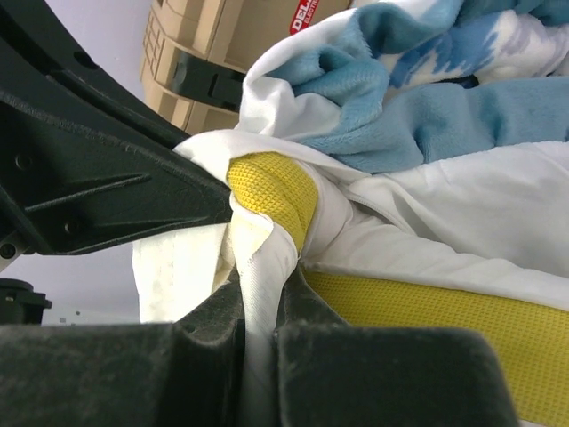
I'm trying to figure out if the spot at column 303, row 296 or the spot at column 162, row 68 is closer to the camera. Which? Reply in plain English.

That would be the spot at column 303, row 296.

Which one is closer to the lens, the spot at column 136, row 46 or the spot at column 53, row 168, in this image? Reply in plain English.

The spot at column 53, row 168 is closer to the camera.

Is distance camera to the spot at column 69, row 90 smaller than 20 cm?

yes

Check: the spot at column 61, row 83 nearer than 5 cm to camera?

no

